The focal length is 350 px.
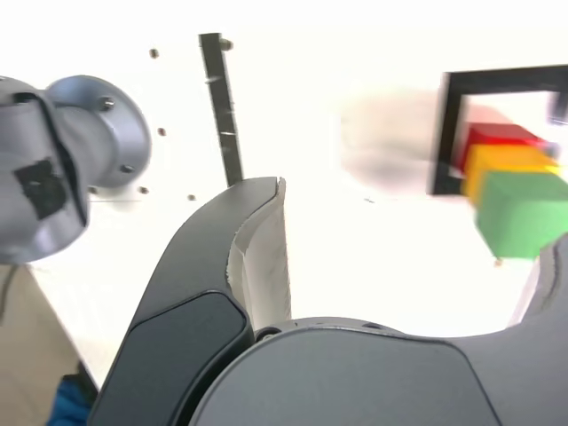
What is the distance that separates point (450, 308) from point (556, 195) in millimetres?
225

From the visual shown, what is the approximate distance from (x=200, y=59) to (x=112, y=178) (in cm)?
14.3

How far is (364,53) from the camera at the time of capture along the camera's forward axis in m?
0.265

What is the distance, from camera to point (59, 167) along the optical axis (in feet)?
0.792

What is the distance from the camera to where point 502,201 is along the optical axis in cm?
19.7

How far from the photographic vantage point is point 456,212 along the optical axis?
0.321 meters

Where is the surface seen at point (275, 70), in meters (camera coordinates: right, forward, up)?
(-0.005, 0.280, 0.116)

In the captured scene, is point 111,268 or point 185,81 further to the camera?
point 111,268

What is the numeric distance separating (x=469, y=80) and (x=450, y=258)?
6.77 inches

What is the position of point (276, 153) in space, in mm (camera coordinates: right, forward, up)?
(-5, 315, 55)

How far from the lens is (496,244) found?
0.205m

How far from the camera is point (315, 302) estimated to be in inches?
15.82

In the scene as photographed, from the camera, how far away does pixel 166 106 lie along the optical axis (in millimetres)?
307

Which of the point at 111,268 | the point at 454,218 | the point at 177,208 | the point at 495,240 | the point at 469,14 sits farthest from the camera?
the point at 111,268

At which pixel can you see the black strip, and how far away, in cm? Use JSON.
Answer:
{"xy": [222, 106], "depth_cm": 30.1}

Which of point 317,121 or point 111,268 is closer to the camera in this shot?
point 317,121

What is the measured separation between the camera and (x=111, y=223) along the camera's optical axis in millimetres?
384

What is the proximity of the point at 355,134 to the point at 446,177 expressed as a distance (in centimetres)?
9.0
